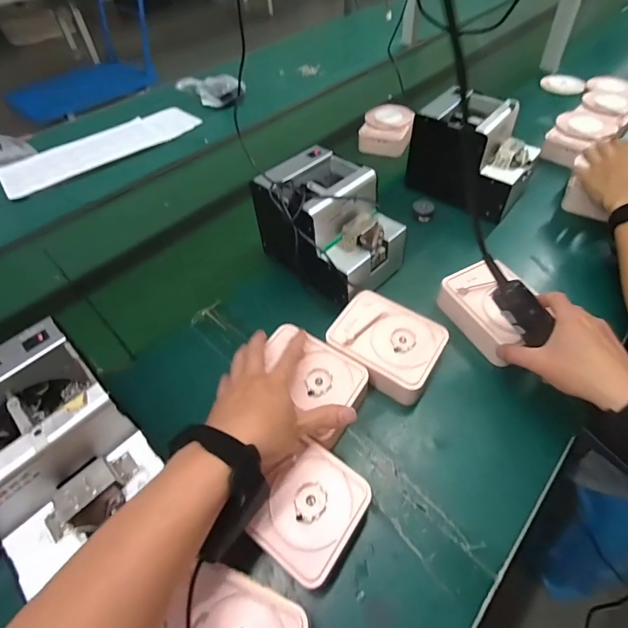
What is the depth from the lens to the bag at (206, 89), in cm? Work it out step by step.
Edges: (176, 89), (244, 84)
Actual span across the view ~ 18.4 cm
Apparent span = sqrt((244 - 176)**2 + (89 - 84)**2) = 68 px
Focal length ~ 400 px
Depth = focal length * actual span / apparent span = 400 * 18.4 / 68 = 108.2 cm
